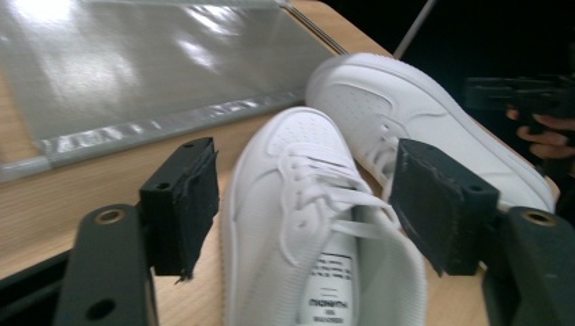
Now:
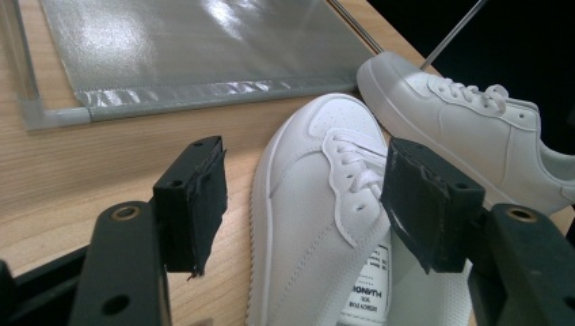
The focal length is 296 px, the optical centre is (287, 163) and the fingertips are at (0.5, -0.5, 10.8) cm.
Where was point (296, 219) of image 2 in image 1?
[255, 240]
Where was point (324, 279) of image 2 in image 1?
[271, 300]
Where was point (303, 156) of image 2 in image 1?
[261, 176]
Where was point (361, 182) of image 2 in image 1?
[305, 198]
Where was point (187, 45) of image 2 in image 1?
[150, 78]
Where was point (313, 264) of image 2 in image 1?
[263, 286]
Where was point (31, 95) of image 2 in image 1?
out of view
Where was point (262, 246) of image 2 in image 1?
[229, 271]
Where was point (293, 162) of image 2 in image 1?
[253, 183]
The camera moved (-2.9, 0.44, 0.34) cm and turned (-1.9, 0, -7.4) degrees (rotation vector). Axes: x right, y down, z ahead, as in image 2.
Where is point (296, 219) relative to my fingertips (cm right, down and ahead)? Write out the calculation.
In image 1: (255, 240)
Lens distortion: small
Without the rotation = (255, 240) rotated by (1.9, 0, 7.4) degrees = (246, 225)
Parallax in x = 246 - 296 = -50 px
Pixels from centre = 246 - 287 = -41 px
Depth = (focal length · move right - pixels from centre · move ahead) / parallax = (296 · (-2.9) - (-41) · 0.34) / (-50) = (-858.4 - (-13.94)) / (-50) = -844.46 / (-50) = 16.9 cm
Right of the camera = (x - centre x) · depth / focal length = (296 - 287) · 16.9 / 296 = 0.5 cm
Down from the camera = (y - centre y) · depth / focal length = (219 - 163) · 16.9 / 296 = 3.2 cm
From the fingertips = (right, down, depth) - fingertips = (0.5, 3.2, 16.9) - (0.5, -0.5, 10.8) = (0.0, 3.7, 6.1) cm
Between the fingers? no
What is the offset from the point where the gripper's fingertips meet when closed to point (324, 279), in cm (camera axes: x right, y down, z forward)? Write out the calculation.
In image 1: (271, 300)
Lens distortion: small
Without the rotation = (271, 300) rotated by (1.9, 0, 7.4) degrees = (255, 285)
Parallax in x = 255 - 324 = -69 px
Pixels from centre = 255 - 287 = -32 px
Depth = (focal length · move right - pixels from centre · move ahead) / parallax = (296 · (-2.9) - (-32) · 0.34) / (-69) = (-858.4 - (-10.88)) / (-69) = -847.52 / (-69) = 12.3 cm
Right of the camera = (x - centre x) · depth / focal length = (324 - 287) · 12.3 / 296 = 1.5 cm
Down from the camera = (y - centre y) · depth / focal length = (279 - 163) · 12.3 / 296 = 4.8 cm
From the fingertips = (right, down, depth) - fingertips = (1.5, 4.8, 12.3) - (0.5, -0.5, 10.8) = (1.0, 5.3, 1.5) cm
Between the fingers? no
